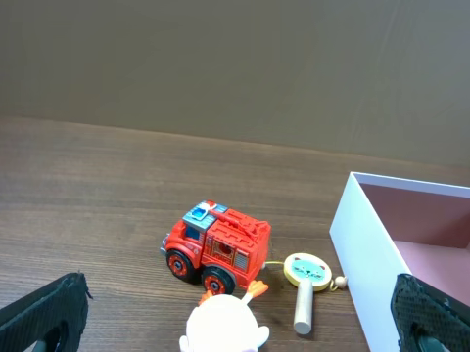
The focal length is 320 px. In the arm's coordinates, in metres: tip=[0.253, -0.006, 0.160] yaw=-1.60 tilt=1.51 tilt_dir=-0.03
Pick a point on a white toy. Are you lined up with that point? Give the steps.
White toy: pixel (224, 330)
Spot straight below the gripper: below the image
Offset right in the image ≈ 0.007 m
Offset up in the image ≈ 0.074 m
Image right, in the arm's axes = (cos(yaw), sin(yaw)) = (cos(-1.60), sin(-1.60)) = (-0.029, -1.000)
Image up, in the arm's axes = (-sin(yaw), cos(yaw)) = (1.000, -0.029)
Move = offset right × image right + offset up × image up = 0.007 × (-0.029, -1.000) + 0.074 × (1.000, -0.029) = (0.074, -0.009) m
New position = tip + move = (0.253, -0.006) + (0.074, -0.009) = (0.327, -0.015) m
Length of the move = √(0.074² + (-0.009)²) = 0.075 m
Lined up (within 0.02 m)? 0.075 ≥ 0.02, so no
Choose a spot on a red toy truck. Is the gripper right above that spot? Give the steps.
Red toy truck: pixel (215, 244)
Spot straight below the gripper: below the image
Offset right in the image ≈ -0.006 m
Offset up in the image ≈ 0.152 m
Image right, in the arm's axes = (cos(yaw), sin(yaw)) = (cos(-1.60), sin(-1.60)) = (-0.029, -1.000)
Image up, in the arm's axes = (-sin(yaw), cos(yaw)) = (1.000, -0.029)
Move = offset right × image right + offset up × image up = -0.006 × (-0.029, -1.000) + 0.152 × (1.000, -0.029) = (0.152, 0.002) m
New position = tip + move = (0.253, -0.006) + (0.152, 0.002) = (0.405, -0.004) m
Length of the move = √(0.152² + 0.002²) = 0.152 m
Lined up (within 0.02 m)? 0.152 ≥ 0.02, so no
